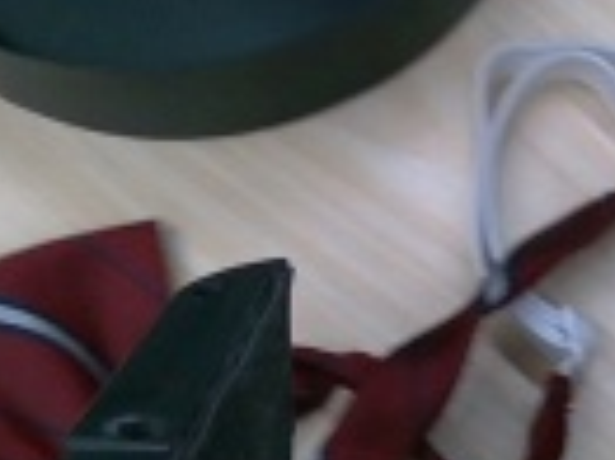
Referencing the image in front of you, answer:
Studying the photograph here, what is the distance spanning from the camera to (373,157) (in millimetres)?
208

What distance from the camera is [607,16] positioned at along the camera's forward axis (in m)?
0.213

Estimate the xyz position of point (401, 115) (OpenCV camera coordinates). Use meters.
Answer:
(0.020, -0.024, 0.211)

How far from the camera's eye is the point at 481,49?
8.43 inches

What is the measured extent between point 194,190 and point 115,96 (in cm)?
2.5

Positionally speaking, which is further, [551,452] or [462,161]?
[462,161]

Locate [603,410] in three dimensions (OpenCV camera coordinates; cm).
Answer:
(5.5, 3.4, 18.4)

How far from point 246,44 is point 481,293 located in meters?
0.073

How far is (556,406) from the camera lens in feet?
0.586

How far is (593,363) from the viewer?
0.616 feet

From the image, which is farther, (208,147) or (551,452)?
(208,147)

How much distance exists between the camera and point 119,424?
0.237 ft

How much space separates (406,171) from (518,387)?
0.049m

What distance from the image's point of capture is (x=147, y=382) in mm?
78

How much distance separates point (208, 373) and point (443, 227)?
0.127m

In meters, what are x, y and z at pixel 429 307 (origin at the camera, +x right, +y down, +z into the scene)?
(0.024, 0.015, 0.196)

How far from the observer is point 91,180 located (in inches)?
8.45

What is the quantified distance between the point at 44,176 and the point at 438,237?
81mm

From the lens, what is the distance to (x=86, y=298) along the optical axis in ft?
0.647

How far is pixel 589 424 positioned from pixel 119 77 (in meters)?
0.107
